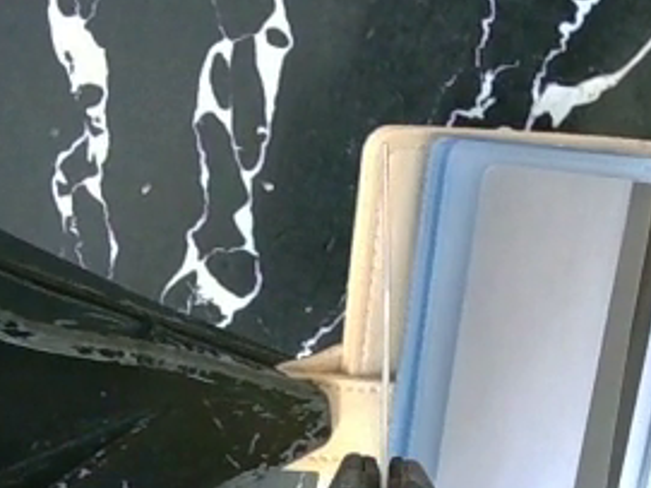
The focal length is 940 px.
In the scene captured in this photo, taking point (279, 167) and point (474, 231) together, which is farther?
point (279, 167)

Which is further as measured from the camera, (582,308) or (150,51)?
(150,51)

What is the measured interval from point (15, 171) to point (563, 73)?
0.165m

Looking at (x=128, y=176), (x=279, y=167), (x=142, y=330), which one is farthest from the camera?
(x=128, y=176)

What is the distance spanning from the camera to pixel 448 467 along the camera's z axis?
0.190 m

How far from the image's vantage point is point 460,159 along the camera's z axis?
177mm

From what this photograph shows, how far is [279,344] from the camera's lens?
0.838 feet

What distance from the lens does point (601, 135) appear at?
0.200m

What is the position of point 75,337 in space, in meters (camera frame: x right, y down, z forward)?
(-0.035, 0.014, 0.137)

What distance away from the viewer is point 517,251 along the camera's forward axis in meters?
0.187

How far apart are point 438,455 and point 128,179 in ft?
0.429

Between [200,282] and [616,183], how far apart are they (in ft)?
0.397

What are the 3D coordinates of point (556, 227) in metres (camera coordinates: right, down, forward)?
(0.047, -0.003, 0.190)

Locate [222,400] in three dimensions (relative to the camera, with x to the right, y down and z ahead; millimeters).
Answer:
(-18, 27, 163)

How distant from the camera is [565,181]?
0.618 ft

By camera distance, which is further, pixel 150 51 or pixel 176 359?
pixel 150 51

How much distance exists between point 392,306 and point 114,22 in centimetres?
13.6

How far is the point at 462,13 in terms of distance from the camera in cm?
22.8

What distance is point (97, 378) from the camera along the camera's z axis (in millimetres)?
148

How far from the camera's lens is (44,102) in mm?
286

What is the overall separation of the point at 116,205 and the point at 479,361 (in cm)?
13.0

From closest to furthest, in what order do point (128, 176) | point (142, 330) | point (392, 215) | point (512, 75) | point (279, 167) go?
point (142, 330) → point (392, 215) → point (512, 75) → point (279, 167) → point (128, 176)
